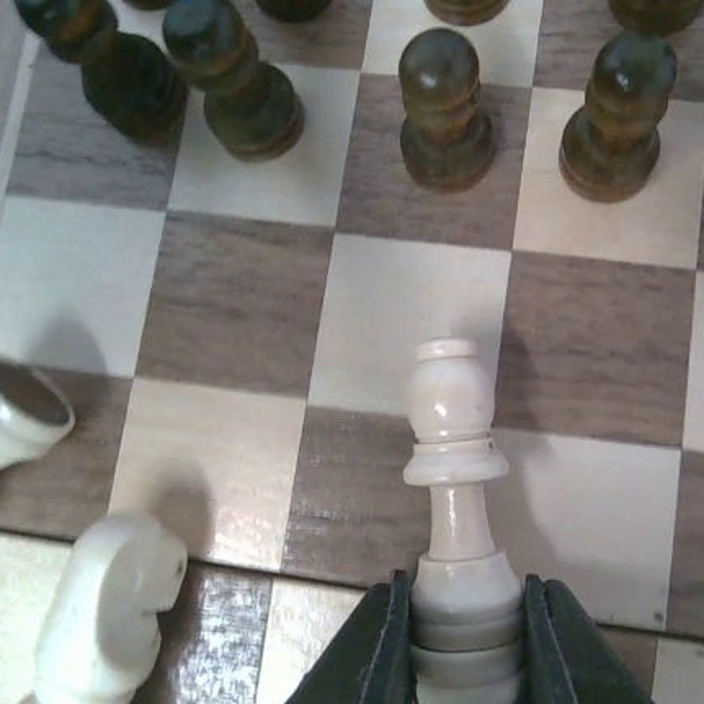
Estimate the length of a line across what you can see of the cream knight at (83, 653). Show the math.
True span: about 1.6 cm
Opposite edges: (37, 637), (148, 676)
Span in the image = sqrt((148 - 37)^2 + (676 - 637)^2) = 118 px
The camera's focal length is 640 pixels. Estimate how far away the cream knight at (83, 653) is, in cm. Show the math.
Depth = focal length * true span / span in the image = 640 * 1.6 / 118 = 8.7 cm
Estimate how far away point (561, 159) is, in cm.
10.6
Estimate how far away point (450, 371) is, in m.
0.089
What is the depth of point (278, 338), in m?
0.108
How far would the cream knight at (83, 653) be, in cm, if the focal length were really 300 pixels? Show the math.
Depth = focal length * true span / span in the image = 300 * 1.6 / 118 = 4.1 cm
